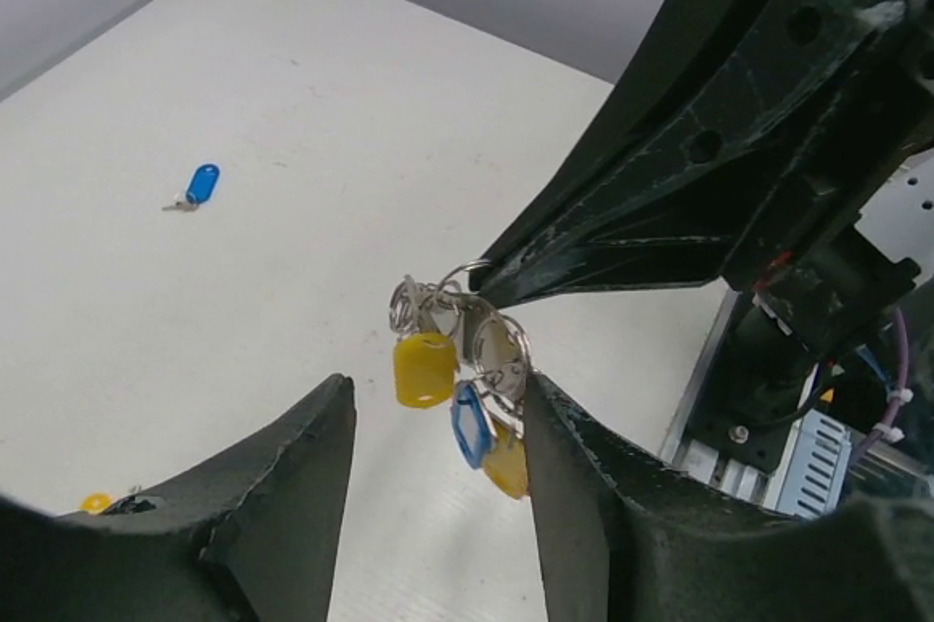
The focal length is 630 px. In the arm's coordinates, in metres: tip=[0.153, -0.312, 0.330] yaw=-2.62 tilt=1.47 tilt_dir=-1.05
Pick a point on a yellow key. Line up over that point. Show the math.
Yellow key: pixel (425, 356)
Going straight down, the gripper lands at: (411, 603)
Error right in the image ≈ -0.004 m
Error up in the image ≈ 0.032 m
Image right, in the arm's axes = (cos(yaw), sin(yaw)) = (cos(-2.62), sin(-2.62)) = (-0.867, -0.498)
Image up, in the arm's axes = (-sin(yaw), cos(yaw)) = (0.498, -0.867)
Move = error right × image right + error up × image up = -0.004 × (-0.867, -0.498) + 0.032 × (0.498, -0.867) = (0.019, -0.026) m
New position = tip + move = (0.153, -0.312) + (0.019, -0.026) = (0.172, -0.338) m
Length of the move = √(0.019² + (-0.026)²) = 0.032 m
Lined up before moving (within 0.02 m)? 0.032 ≥ 0.02, so no
